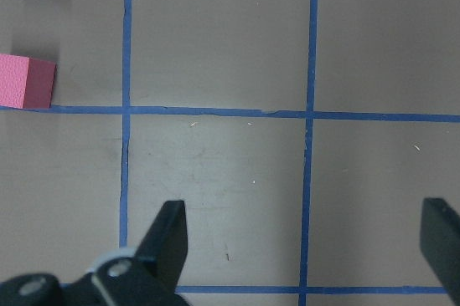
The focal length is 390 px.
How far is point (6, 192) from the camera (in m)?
0.506
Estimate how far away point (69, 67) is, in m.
0.503
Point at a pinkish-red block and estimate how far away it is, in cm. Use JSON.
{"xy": [27, 77], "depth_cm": 44.7}
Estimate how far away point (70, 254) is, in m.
0.513
